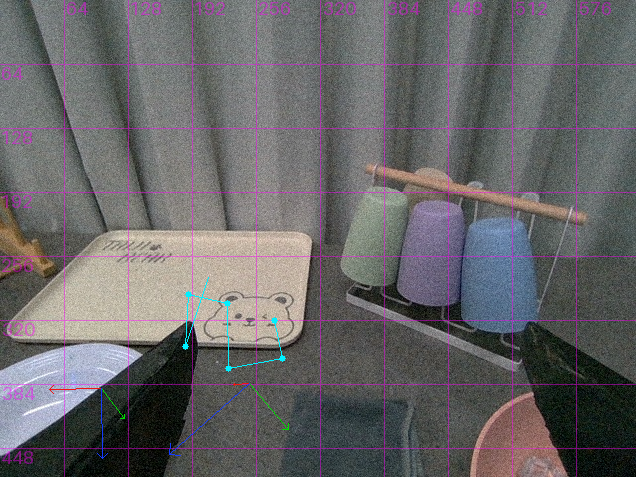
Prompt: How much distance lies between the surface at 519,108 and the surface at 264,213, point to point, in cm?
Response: 42.6

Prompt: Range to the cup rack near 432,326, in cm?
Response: 49.3

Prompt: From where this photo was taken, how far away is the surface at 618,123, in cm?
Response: 55.8

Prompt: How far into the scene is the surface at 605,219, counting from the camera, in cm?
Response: 63.4

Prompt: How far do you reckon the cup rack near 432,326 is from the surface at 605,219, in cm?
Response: 38.0

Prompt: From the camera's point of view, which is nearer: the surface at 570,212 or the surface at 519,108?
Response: surface at 570,212

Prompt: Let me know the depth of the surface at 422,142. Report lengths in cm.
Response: 63.1

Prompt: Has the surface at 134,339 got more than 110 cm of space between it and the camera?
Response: no

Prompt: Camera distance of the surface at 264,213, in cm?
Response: 68.2

